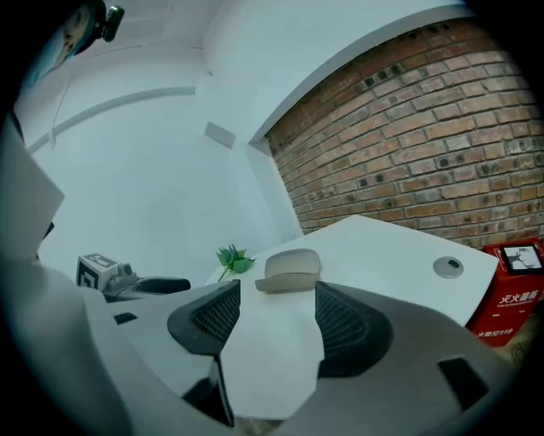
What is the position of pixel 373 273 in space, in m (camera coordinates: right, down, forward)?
(0.224, 0.125, 0.230)

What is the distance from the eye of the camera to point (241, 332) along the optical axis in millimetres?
216

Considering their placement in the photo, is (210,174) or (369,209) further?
(210,174)

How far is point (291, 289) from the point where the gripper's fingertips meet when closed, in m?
0.24

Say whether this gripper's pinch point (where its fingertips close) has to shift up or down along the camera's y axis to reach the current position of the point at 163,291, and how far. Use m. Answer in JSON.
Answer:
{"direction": "down", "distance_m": 0.094}

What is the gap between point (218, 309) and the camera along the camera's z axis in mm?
65

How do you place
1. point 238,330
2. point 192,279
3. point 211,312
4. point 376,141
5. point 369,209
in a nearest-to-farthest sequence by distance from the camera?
1. point 211,312
2. point 238,330
3. point 376,141
4. point 369,209
5. point 192,279

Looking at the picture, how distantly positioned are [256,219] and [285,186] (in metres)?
0.32

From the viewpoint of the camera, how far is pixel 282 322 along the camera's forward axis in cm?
21.6

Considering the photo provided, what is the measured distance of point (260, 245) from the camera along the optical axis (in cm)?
92.5

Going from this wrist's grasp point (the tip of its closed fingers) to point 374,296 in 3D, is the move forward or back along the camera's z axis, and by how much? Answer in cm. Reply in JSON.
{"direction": "back", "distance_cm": 5.3}

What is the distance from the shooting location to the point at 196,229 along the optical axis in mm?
706

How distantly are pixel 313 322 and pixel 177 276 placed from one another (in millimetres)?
764

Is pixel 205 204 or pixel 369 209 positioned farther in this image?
pixel 205 204

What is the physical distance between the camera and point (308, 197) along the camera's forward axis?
814mm

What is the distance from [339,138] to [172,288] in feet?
2.68

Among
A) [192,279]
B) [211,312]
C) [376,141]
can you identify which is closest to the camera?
[211,312]

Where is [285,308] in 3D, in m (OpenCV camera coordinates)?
(0.027, 0.202, 0.250)

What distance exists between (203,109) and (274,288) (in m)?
1.29

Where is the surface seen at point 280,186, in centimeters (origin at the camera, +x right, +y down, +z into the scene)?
(5.8, -23.2, 92.5)

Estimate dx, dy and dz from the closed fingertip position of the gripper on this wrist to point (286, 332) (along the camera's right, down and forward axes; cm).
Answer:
(3.2, 15.9, 8.3)

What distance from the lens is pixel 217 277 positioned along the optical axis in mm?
549

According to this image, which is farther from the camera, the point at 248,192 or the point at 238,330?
the point at 248,192

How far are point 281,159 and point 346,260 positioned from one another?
0.77 metres

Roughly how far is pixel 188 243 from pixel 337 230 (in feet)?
2.64

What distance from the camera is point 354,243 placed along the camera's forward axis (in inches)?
14.95

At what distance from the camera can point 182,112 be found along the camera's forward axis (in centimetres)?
68.9
